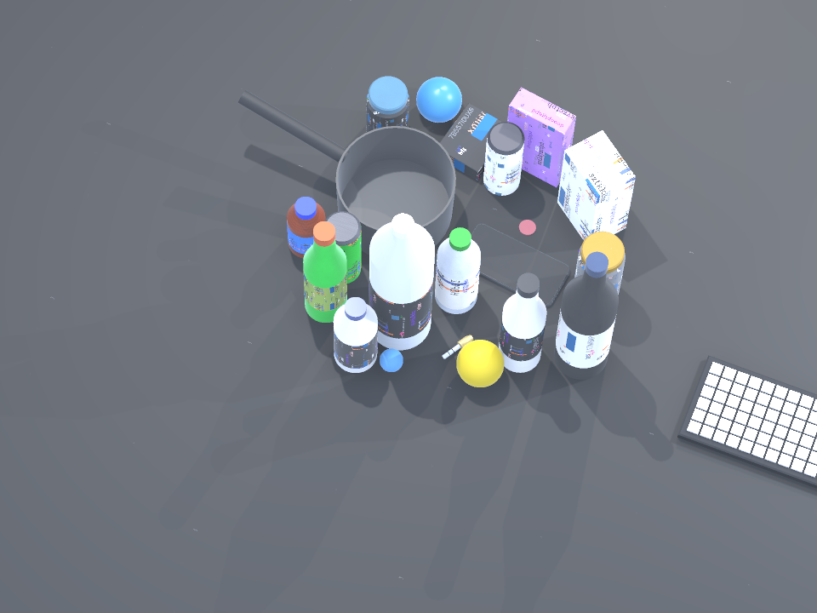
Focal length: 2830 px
The phone at [516, 261] appears at a camera distance of 404 cm.
The ball at [439, 100] sits 408 cm from the camera.
The bottle at [402, 282] has a depth from the camera of 378 cm.
In camera coordinates, the point at [302, 257] has a depth of 404 cm.
The camera is separated from the point at [340, 498] by 389 cm.
The camera is separated from the point at [815, 443] by 392 cm.
